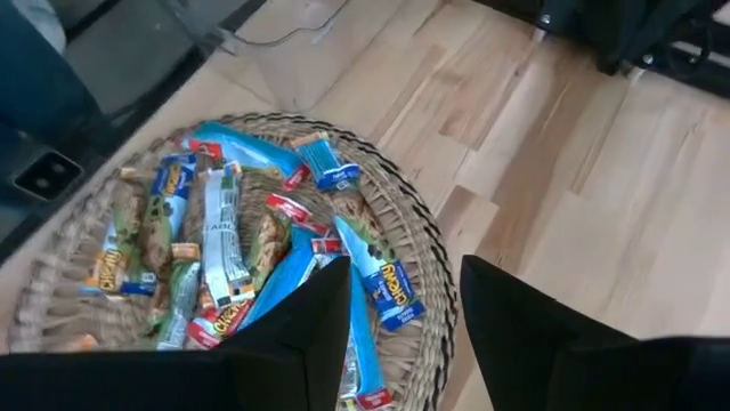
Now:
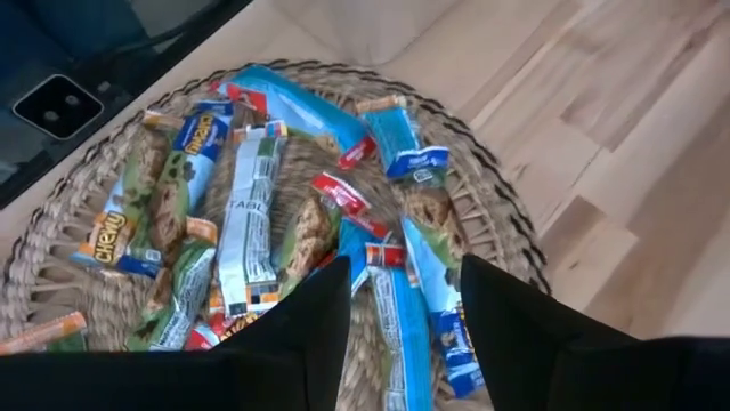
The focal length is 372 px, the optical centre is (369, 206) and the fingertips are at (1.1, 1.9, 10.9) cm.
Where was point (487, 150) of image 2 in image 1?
[391, 161]
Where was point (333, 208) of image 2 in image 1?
[284, 219]
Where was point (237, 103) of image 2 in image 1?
[198, 153]
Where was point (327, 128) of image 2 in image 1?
[272, 162]
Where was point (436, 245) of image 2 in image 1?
[358, 230]
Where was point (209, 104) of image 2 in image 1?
[175, 156]
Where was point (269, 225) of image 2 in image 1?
[238, 239]
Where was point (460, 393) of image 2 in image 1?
[391, 330]
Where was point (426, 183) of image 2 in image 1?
[346, 189]
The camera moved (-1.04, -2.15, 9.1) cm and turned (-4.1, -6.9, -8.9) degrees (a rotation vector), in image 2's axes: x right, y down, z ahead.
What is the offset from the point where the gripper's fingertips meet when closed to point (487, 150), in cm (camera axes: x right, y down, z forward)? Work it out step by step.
Match in image 1: (391, 161)
Lens distortion: small
With the camera's turn undone = (391, 161) rotated by (4.1, 6.9, 8.9) degrees = (446, 140)
Disparity in x = 446 - 487 = -41 px
Pixels from centre = 446 - 369 = 77 px
Depth = (focal length * move right - pixels from centre * move ahead) / disparity = (372 * (-1.04) - 77 * 9.1) / (-41) = (-386.88 - 700.7) / (-41) = -1087.58 / (-41) = 26.5 cm
Right of the camera = (x - centre x) * depth / focal length = (487 - 369) * 26.5 / 372 = 8.4 cm
Down from the camera = (y - centre y) * depth / focal length = (150 - 206) * 26.5 / 372 = -4.0 cm
Offset = (right, down, depth) - fingertips = (8.4, -4.0, 26.5) - (1.1, 1.9, 10.9) = (7.3, -5.9, 15.6) cm
Would closing now pinch that exact spot? no
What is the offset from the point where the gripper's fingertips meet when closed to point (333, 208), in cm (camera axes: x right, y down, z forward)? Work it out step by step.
Match in image 1: (284, 219)
Lens distortion: small
With the camera's turn undone = (284, 219) rotated by (4.1, 6.9, 8.9) degrees = (331, 183)
Disparity in y = 183 - 208 = -25 px
Pixels from centre = 183 - 206 = -23 px
Depth = (focal length * move down - pixels from centre * move ahead) / disparity = (372 * (-2.15) - (-23) * 9.1) / (-25) = (-799.8 - (-209.3)) / (-25) = -590.5 / (-25) = 23.6 cm
Right of the camera = (x - centre x) * depth / focal length = (333 - 369) * 23.6 / 372 = -2.3 cm
Down from the camera = (y - centre y) * depth / focal length = (208 - 206) * 23.6 / 372 = 0.1 cm
Offset = (right, down, depth) - fingertips = (-2.3, 0.1, 23.6) - (1.1, 1.9, 10.9) = (-3.4, -1.8, 12.7) cm
Would closing now pinch that exact spot? no
